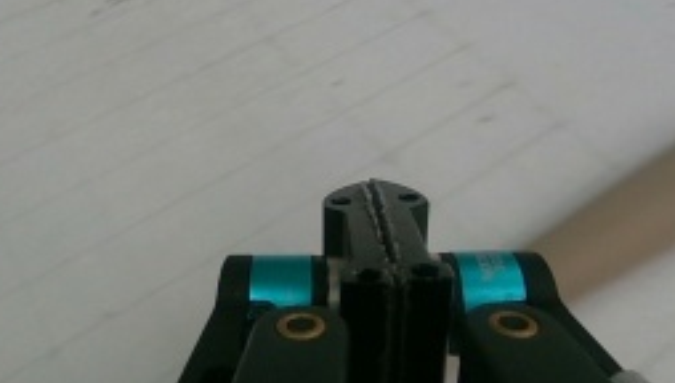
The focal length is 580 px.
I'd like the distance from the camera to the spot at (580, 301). 13.4 cm from the camera.
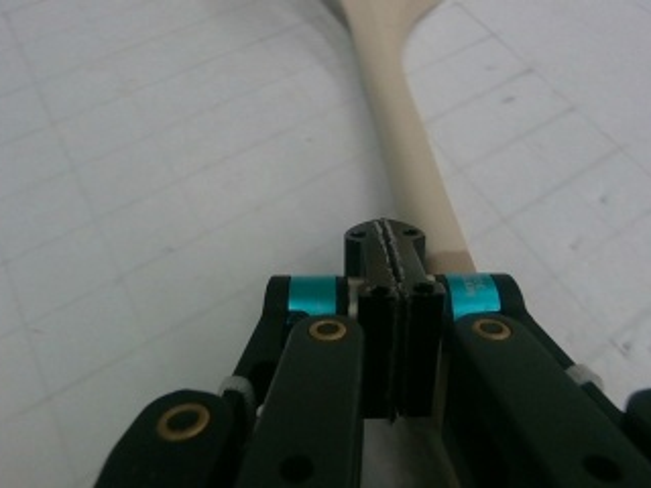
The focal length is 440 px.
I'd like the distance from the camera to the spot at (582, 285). 11.1 cm from the camera.
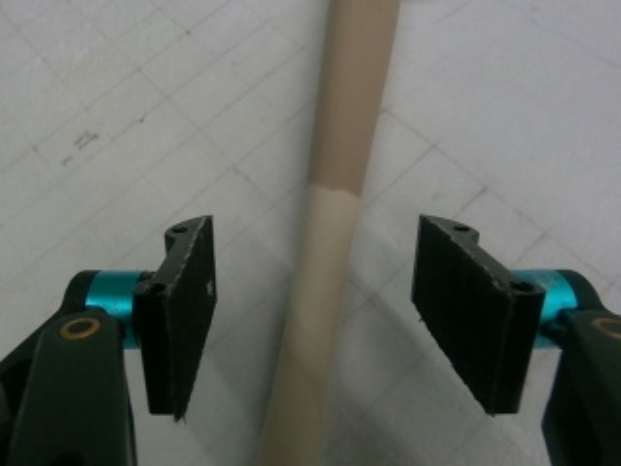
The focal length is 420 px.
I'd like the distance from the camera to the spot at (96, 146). 13.9 cm from the camera.
